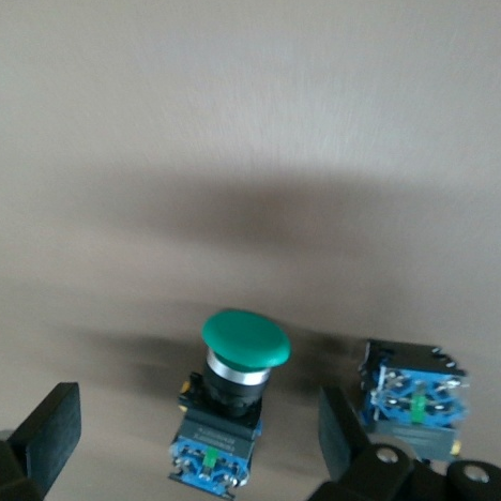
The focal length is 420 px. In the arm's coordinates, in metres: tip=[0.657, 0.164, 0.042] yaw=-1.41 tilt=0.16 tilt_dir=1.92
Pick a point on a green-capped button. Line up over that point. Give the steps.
Green-capped button: at (243, 339)
Going straight down, the gripper lands at: (209, 382)
Gap right in the image ~ 0.014 m
Gap up in the image ~ 0.019 m
Image right, in the arm's axes = (cos(yaw), sin(yaw)) = (cos(-1.41), sin(-1.41)) = (0.160, -0.987)
Image up, in the arm's axes = (-sin(yaw), cos(yaw)) = (0.987, 0.160)
Move = gap right * image right + gap up * image up = 0.014 * (0.160, -0.987) + 0.019 * (0.987, 0.160) = (0.021, -0.011) m
Goal = tip + move = (0.657, 0.164) + (0.021, -0.011) = (0.678, 0.153) m
Length of the move = sqrt(0.021**2 + (-0.011)**2) = 0.024 m
Lined up to begin with (within 0.02 m)? 0.024 >= 0.02, so no
